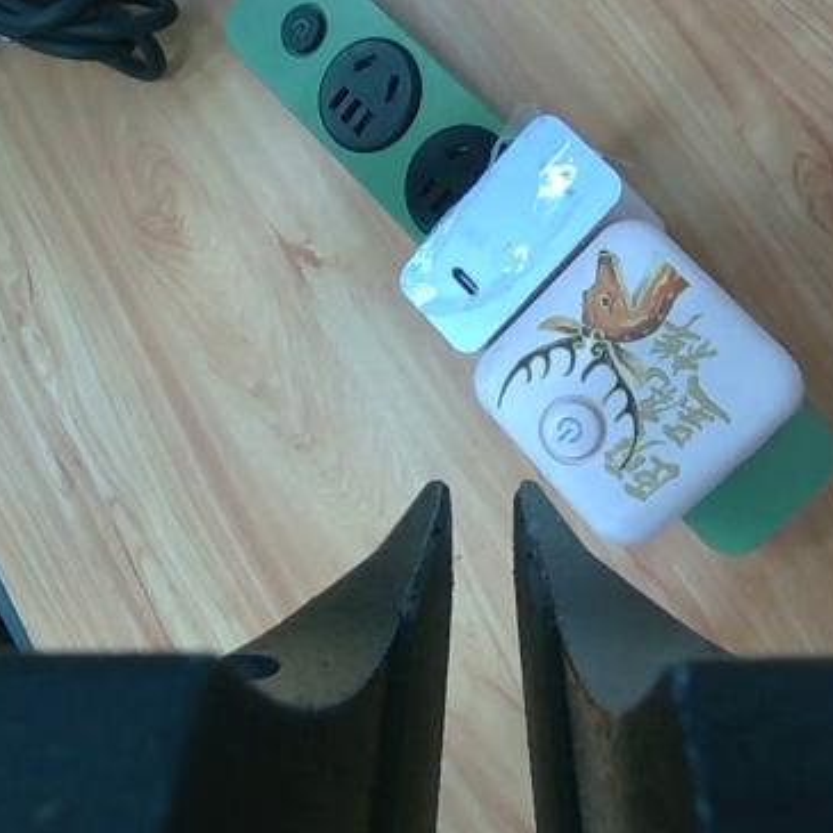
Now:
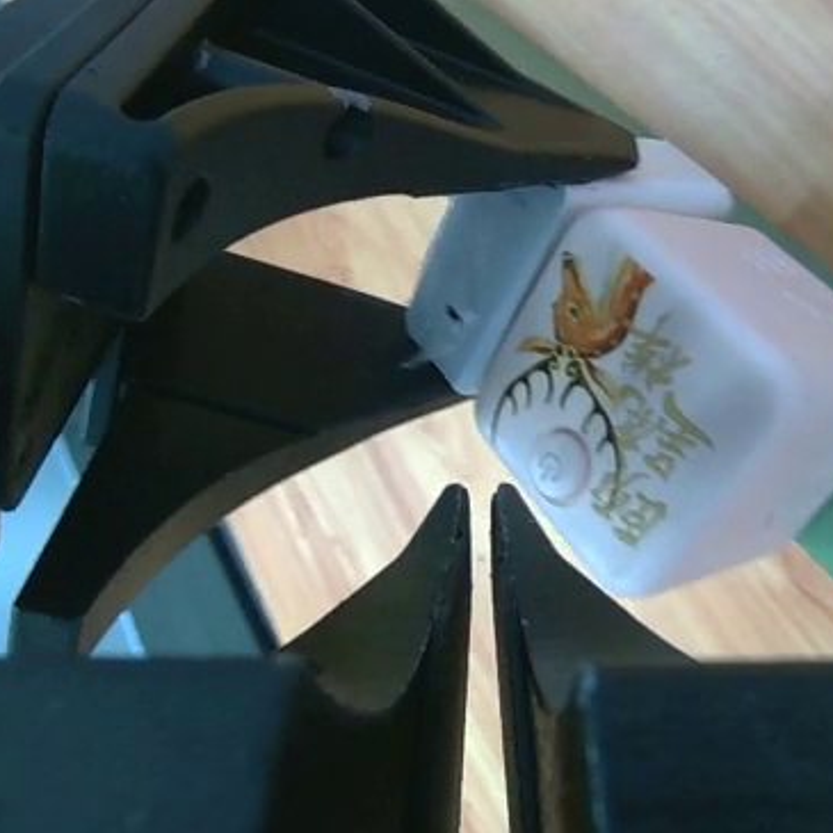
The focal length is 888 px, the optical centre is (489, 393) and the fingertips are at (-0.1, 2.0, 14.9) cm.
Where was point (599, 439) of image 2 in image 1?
[619, 410]
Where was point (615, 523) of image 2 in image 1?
[626, 481]
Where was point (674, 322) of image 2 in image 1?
[705, 321]
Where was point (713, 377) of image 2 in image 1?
[737, 368]
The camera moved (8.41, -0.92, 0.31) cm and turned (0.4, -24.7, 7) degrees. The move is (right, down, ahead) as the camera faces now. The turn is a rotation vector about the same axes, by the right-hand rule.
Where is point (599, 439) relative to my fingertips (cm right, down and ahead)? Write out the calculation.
In image 1: (619, 410)
Lens distortion: small
Without the rotation = (619, 410) rotated by (-0.4, 24.7, -7) degrees = (1067, 374)
Disparity in x = 1067 - 599 = 468 px
Pixels from centre = 1067 - 489 = 578 px
Depth = (focal length * move right - pixels from centre * move ahead) / disparity = (888 * 8.41 - 578 * 0.31) / 468 = (7468.08 - 179.18) / 468 = 7288.9 / 468 = 15.6 cm
Right of the camera = (x - centre x) * depth / focal length = (599 - 489) * 15.6 / 888 = 1.9 cm
Down from the camera = (y - centre y) * depth / focal length = (439 - 393) * 15.6 / 888 = 0.8 cm
From the fingertips = (right, down, depth) - fingertips = (1.9, 0.8, 15.6) - (-0.1, 2.0, 14.9) = (2.0, -1.2, 0.7) cm
If I closed now, would that point be between the fingertips? maybe
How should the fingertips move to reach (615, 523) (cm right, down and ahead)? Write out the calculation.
In image 1: (626, 481)
Lens distortion: small
Without the rotation = (626, 481) rotated by (-0.4, 24.7, -7) degrees = (1088, 457)
Disparity in x = 1088 - 615 = 473 px
Pixels from centre = 1088 - 489 = 599 px
Depth = (focal length * move right - pixels from centre * move ahead) / disparity = (888 * 8.41 - 599 * 0.31) / 473 = (7468.08 - 185.69) / 473 = 7282.39 / 473 = 15.4 cm
Right of the camera = (x - centre x) * depth / focal length = (615 - 489) * 15.4 / 888 = 2.2 cm
Down from the camera = (y - centre y) * depth / focal length = (523 - 393) * 15.4 / 888 = 2.3 cm
From the fingertips = (right, down, depth) - fingertips = (2.2, 2.3, 15.4) - (-0.1, 2.0, 14.9) = (2.3, 0.3, 0.5) cm
If I closed now, would that point be between the fingertips? maybe
